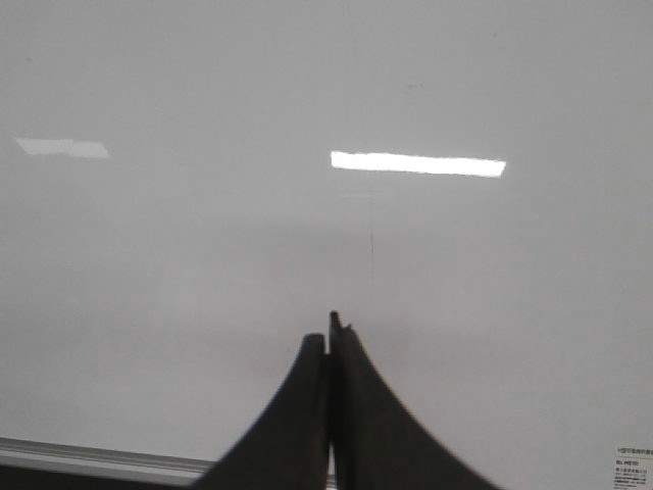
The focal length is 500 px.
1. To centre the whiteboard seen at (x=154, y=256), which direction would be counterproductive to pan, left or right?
right
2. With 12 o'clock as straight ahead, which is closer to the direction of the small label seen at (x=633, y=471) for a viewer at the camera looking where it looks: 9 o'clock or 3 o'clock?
3 o'clock
